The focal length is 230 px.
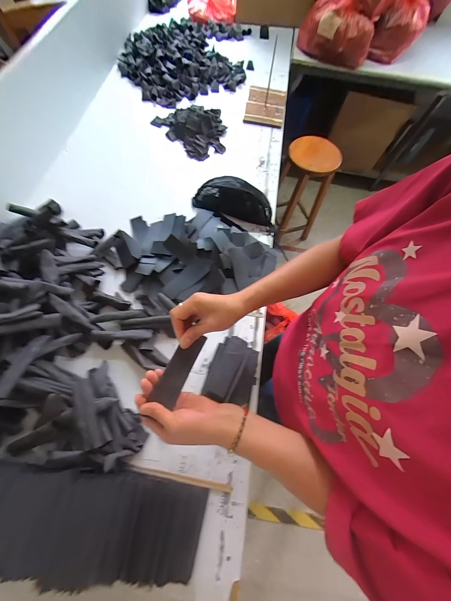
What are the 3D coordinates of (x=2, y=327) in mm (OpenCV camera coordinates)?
(-482, 59, 497)

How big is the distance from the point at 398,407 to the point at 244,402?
17.56 inches

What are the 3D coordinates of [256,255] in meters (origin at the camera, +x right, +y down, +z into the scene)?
(0.098, -0.142, 0.732)

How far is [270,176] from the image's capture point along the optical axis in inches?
37.09

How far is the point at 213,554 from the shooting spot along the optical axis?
0.494m

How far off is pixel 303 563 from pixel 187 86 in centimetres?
234.8

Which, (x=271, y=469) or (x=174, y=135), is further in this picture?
(x=174, y=135)

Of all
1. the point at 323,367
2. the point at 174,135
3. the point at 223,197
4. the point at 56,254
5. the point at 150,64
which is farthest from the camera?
the point at 150,64

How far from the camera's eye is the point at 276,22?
141.4 centimetres

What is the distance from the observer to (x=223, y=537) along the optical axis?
1.660 feet

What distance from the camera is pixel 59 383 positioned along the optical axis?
0.563 m

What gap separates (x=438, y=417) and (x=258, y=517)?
4.466 feet

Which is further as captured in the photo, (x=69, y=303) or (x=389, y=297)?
(x=69, y=303)

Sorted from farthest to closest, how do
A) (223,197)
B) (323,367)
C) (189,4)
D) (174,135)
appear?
(189,4) > (174,135) > (223,197) > (323,367)

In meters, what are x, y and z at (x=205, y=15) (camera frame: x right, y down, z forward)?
(-0.112, -1.613, 1.301)

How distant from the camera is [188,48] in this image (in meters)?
1.158

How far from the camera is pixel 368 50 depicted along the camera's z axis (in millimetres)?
1241

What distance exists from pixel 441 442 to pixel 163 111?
4.520 feet

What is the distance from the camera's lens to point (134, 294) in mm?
705

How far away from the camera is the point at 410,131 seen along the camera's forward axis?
1591mm

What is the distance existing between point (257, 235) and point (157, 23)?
1449mm

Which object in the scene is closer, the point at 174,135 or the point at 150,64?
the point at 174,135

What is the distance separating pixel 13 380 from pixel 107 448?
255 millimetres
